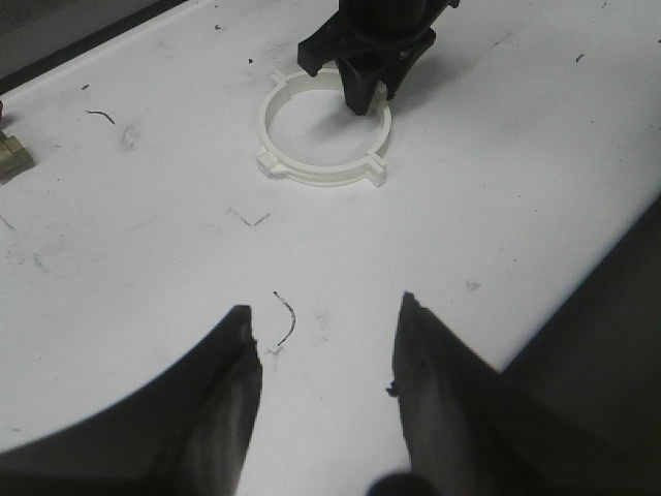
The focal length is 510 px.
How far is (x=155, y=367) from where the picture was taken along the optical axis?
349 mm

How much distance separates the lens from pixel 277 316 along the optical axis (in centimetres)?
36.8

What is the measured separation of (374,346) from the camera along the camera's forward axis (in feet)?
1.166

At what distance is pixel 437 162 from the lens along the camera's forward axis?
44.2cm

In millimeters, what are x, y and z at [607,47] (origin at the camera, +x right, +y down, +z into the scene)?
(280, -180, 518)

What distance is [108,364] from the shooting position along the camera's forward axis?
35.1 cm

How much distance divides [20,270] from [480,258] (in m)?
0.353

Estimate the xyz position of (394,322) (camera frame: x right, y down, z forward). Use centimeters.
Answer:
(4.5, 7.0, 36.4)

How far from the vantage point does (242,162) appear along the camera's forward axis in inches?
17.47

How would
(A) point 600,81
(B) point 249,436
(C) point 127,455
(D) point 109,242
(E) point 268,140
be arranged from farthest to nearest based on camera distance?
(A) point 600,81, (E) point 268,140, (D) point 109,242, (B) point 249,436, (C) point 127,455

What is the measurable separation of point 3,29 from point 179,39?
0.510 ft

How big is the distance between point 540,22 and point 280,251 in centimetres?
37.9

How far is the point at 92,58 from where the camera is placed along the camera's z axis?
514 millimetres

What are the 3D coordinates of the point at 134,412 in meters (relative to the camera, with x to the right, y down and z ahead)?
(-0.029, 0.027, 0.075)

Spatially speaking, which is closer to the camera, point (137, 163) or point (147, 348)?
point (147, 348)

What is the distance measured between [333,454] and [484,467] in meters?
0.268

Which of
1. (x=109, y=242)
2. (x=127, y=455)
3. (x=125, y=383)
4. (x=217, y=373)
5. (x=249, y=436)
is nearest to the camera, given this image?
(x=127, y=455)

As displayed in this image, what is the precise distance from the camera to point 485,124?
0.465 meters

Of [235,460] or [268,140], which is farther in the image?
[268,140]

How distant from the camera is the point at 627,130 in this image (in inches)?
18.05

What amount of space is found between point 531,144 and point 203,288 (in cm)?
30.6

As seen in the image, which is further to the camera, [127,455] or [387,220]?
[387,220]

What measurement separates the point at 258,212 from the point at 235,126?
98 mm
